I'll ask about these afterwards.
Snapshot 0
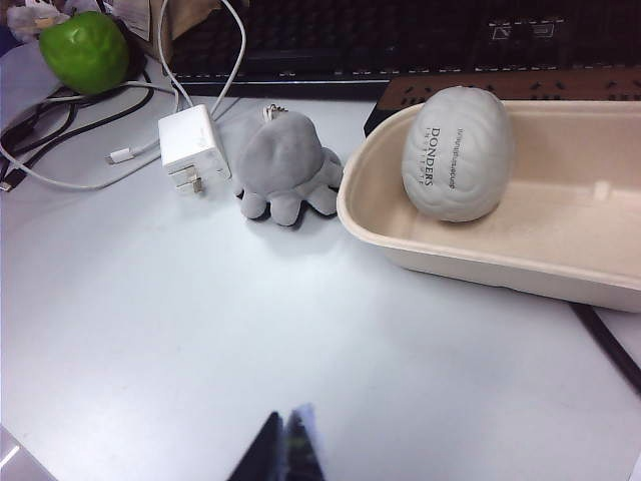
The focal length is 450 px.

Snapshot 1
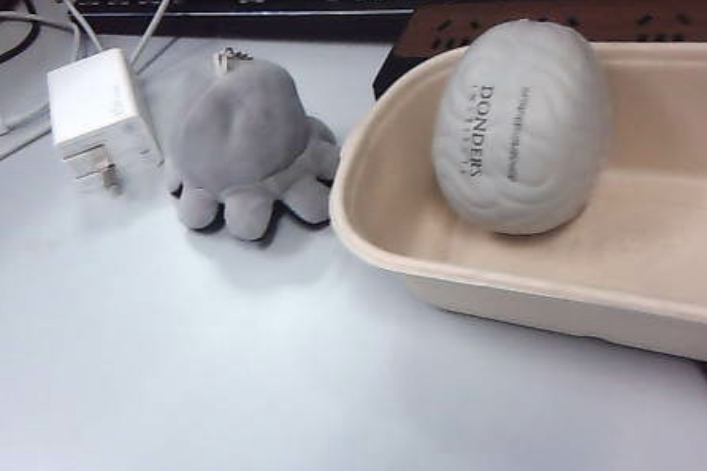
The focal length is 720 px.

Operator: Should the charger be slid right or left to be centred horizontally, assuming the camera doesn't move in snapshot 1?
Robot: Right
